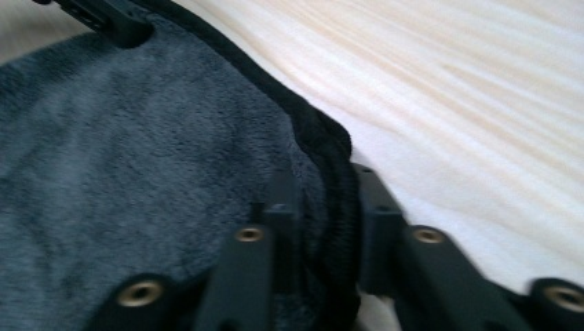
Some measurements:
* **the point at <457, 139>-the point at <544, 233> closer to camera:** The point at <544, 233>.
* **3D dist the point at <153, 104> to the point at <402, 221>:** 4.2 inches.
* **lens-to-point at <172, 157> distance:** 4.1 inches.
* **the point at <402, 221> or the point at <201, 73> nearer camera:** The point at <402, 221>.
